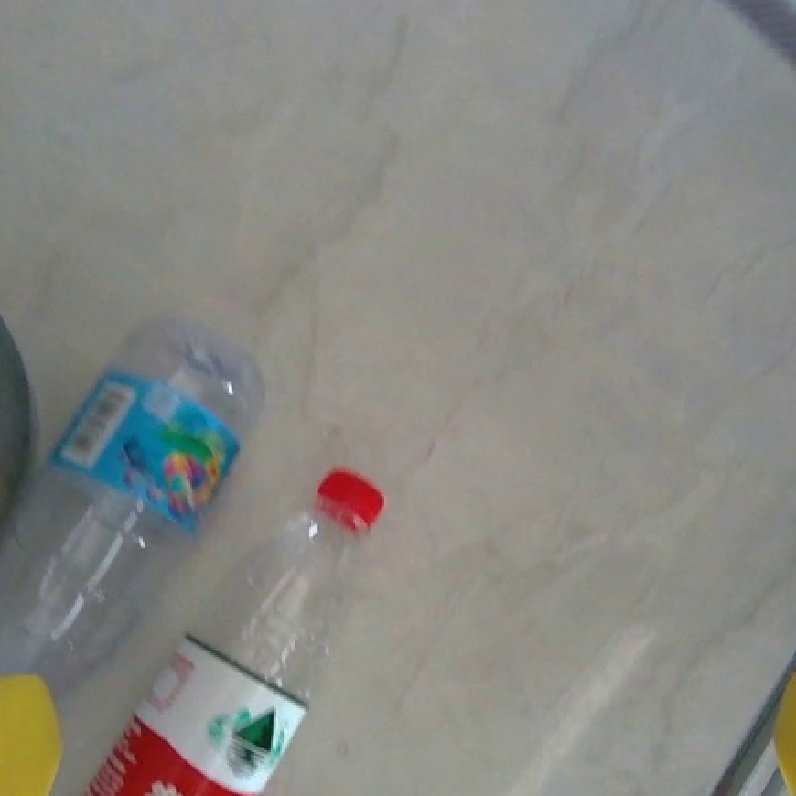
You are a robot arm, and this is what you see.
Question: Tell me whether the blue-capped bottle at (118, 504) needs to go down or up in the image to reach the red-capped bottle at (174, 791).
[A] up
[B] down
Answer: [B]

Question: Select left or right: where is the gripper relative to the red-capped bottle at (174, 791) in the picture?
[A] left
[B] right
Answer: [B]

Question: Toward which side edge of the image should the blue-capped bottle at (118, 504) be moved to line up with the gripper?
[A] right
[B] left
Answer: [A]

